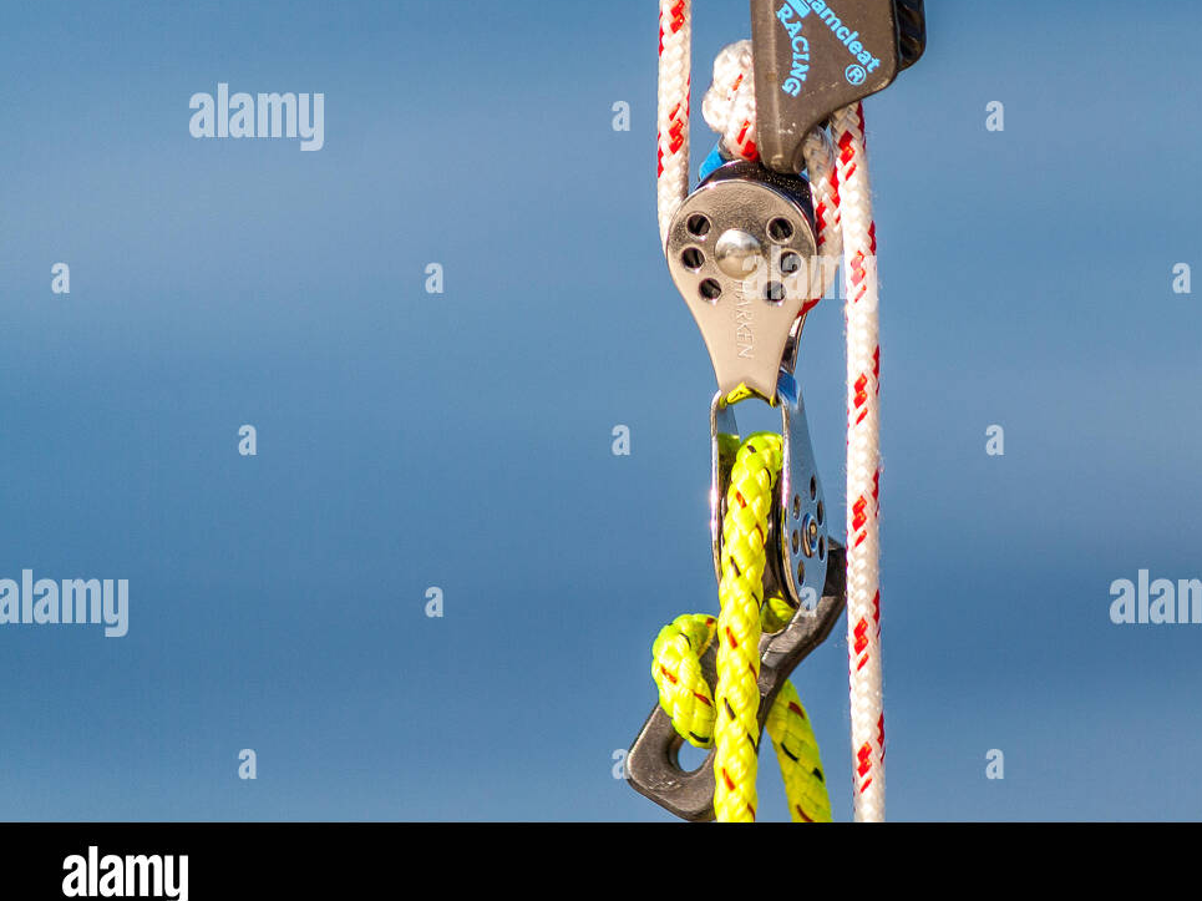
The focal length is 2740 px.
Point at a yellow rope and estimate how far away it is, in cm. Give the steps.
Position in the image: (740, 657)
Opposite edges: (728, 436), (746, 819)
Apparent size = √((746 − 728)² + (819 − 436)²) = 383 px
Physical size ≈ 5.2 cm
Depth = focal length × physical size / apparent size = 2740 × 5.2 / 383 = 37.2 cm
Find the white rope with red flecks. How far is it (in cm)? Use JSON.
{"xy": [836, 242], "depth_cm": 37.0}
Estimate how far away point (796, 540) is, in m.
0.376
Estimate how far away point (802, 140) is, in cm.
36.7
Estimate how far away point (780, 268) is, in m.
0.368
